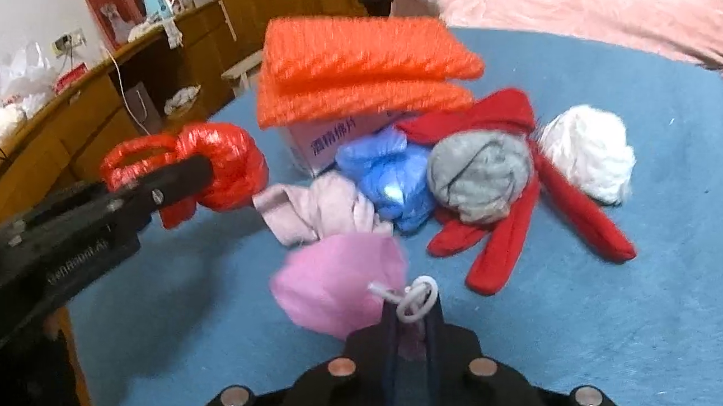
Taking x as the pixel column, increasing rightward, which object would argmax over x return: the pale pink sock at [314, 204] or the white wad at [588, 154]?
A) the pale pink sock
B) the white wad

B) the white wad

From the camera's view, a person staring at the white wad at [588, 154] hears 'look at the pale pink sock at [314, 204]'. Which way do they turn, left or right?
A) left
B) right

A) left

